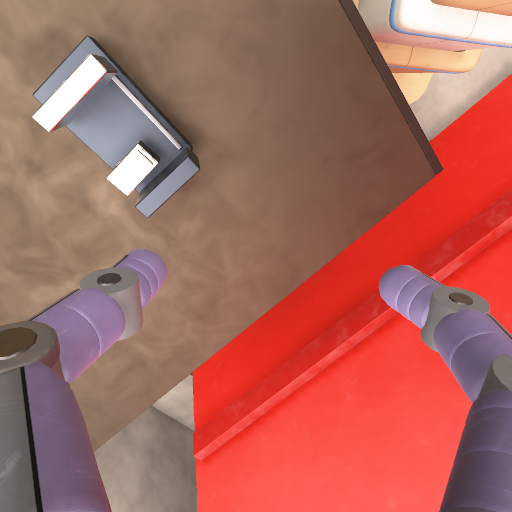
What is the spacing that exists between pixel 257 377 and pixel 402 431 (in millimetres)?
439

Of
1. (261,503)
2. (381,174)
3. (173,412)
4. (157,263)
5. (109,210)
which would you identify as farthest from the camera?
(173,412)

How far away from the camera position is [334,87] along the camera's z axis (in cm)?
42.3

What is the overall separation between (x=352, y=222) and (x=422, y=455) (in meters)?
0.429

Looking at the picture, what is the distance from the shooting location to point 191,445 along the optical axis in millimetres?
1683

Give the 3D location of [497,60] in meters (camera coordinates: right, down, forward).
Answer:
(0.834, -0.675, 1.246)

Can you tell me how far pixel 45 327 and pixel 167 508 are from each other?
157.9 cm

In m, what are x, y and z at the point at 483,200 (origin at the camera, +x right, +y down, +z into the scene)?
(0.566, -0.138, 0.898)

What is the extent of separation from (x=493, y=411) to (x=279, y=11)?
421 millimetres

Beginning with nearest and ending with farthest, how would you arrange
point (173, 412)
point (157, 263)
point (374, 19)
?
point (157, 263), point (374, 19), point (173, 412)

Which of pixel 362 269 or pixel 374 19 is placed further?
pixel 362 269

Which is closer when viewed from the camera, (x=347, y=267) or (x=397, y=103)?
(x=397, y=103)

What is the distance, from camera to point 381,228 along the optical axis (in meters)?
1.086

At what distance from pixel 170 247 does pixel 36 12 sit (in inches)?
10.78

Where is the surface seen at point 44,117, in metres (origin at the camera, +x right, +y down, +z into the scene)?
(-0.181, -0.118, 0.308)

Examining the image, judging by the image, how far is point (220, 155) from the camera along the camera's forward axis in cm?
43.3

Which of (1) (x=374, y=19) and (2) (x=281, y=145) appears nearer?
(2) (x=281, y=145)

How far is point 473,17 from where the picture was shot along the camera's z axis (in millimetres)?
562

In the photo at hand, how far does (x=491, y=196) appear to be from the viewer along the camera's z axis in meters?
0.890

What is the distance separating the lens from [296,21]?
0.386 metres

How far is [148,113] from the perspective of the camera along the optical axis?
0.367m

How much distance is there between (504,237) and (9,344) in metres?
0.930

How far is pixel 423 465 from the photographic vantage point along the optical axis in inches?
23.82
